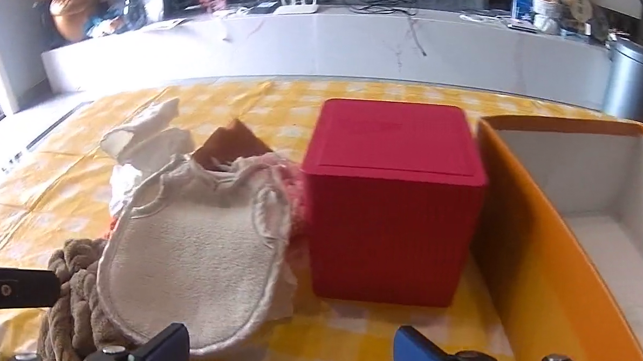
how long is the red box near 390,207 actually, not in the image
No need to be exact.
15 cm
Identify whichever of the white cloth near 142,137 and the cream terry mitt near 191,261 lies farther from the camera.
the white cloth
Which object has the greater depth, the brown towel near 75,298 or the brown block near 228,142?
the brown block
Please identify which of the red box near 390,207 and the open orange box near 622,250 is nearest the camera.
the red box
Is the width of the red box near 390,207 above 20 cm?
no
